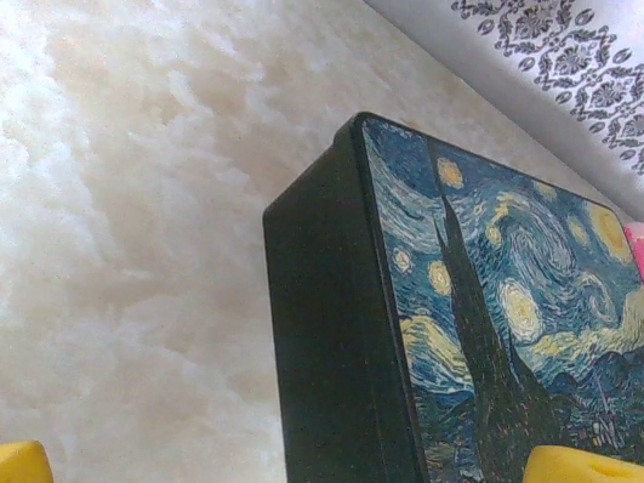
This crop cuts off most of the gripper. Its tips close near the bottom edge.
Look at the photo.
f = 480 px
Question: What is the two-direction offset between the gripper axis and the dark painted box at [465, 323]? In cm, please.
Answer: 7 right; 3 down

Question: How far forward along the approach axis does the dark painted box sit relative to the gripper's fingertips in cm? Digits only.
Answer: 10

